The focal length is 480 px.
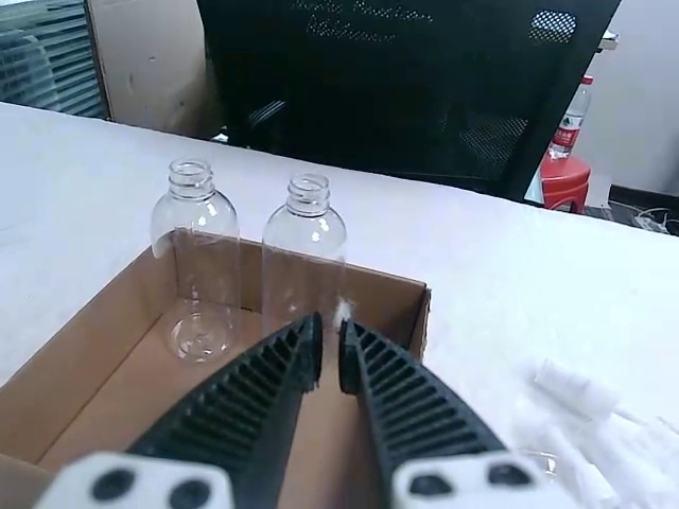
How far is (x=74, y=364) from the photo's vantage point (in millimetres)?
231

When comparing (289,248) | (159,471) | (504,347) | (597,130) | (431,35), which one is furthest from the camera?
(597,130)

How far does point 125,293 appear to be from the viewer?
0.852 ft

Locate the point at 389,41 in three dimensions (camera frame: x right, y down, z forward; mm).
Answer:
(51, -268, 604)

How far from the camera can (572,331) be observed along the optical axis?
33.4cm

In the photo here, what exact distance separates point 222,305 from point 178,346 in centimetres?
3.7

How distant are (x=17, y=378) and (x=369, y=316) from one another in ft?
0.587

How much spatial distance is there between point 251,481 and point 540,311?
0.308 meters

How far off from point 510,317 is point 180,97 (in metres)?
1.731

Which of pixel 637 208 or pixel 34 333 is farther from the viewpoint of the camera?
pixel 637 208

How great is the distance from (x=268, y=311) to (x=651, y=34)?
218.2 centimetres

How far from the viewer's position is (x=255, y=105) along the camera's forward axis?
720 mm

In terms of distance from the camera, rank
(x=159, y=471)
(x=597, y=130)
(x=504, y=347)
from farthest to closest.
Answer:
(x=597, y=130) → (x=504, y=347) → (x=159, y=471)

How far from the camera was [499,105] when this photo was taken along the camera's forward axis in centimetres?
63.2

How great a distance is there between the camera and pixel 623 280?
390mm

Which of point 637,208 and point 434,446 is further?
point 637,208

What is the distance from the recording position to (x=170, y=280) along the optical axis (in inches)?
10.74

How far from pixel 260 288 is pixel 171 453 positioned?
0.743ft

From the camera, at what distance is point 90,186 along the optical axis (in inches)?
16.69

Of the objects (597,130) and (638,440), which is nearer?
(638,440)

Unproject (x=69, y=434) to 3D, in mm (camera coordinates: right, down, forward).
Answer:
(-135, 86, 231)

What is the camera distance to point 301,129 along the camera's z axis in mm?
724

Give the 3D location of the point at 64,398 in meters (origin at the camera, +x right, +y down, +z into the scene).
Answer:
(-0.136, 0.068, 0.228)
